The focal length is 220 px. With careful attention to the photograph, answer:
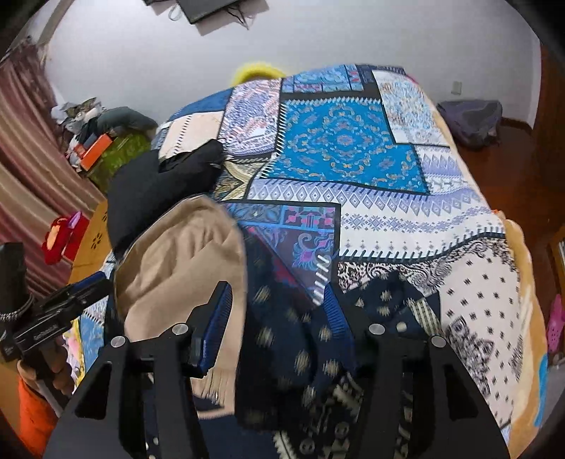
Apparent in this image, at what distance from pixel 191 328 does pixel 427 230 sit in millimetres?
265

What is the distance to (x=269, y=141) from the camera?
0.401m

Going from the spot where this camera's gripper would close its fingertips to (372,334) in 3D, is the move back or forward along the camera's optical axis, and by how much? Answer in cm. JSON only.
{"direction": "back", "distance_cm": 6.1}

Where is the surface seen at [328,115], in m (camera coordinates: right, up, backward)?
(0.106, 0.240, -0.387)

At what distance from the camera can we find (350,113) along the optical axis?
0.373 metres

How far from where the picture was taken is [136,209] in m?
0.286

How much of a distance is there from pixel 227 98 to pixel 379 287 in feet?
1.949

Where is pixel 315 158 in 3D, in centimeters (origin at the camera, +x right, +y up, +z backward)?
(6.3, 12.3, -33.4)

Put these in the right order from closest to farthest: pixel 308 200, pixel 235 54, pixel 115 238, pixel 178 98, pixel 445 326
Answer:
pixel 445 326, pixel 308 200, pixel 115 238, pixel 235 54, pixel 178 98

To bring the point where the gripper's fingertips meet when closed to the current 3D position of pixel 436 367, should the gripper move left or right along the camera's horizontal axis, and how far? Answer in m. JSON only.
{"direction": "right", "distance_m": 0.052}

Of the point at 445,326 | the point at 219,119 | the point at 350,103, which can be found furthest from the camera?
the point at 219,119

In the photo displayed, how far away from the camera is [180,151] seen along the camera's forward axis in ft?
1.544

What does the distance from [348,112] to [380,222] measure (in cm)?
27.2

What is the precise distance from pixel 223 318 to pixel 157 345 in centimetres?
3.4

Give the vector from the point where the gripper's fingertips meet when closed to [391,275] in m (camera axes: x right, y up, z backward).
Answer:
(0.107, -0.003, -0.052)

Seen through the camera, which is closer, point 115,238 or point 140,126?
point 115,238

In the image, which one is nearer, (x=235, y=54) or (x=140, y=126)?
(x=235, y=54)

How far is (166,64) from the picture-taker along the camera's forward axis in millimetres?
917

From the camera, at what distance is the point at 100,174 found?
46.10 inches

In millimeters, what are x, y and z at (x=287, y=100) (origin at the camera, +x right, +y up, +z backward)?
(26, 295, -417)

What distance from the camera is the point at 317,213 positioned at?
10.28 inches

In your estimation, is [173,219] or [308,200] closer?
[173,219]

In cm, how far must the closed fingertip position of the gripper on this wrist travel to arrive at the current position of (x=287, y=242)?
12.5

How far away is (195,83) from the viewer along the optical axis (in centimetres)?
105.8

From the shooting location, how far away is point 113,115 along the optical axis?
1004 mm

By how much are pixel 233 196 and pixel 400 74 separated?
53.0 centimetres

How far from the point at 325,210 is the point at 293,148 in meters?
0.178
